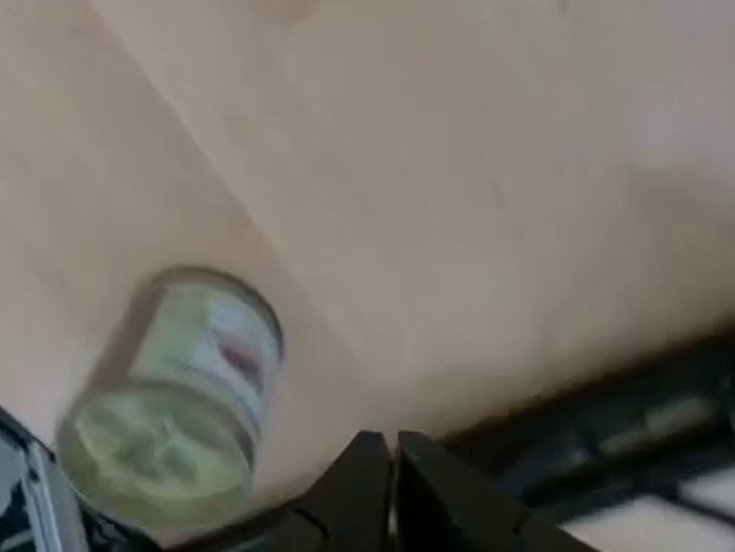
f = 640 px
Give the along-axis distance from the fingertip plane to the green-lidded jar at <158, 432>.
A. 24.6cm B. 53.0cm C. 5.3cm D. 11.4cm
D

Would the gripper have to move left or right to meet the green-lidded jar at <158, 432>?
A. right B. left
B

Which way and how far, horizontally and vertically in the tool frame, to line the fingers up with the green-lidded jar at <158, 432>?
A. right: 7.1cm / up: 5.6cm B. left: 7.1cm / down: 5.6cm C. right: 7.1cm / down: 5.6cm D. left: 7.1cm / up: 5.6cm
B

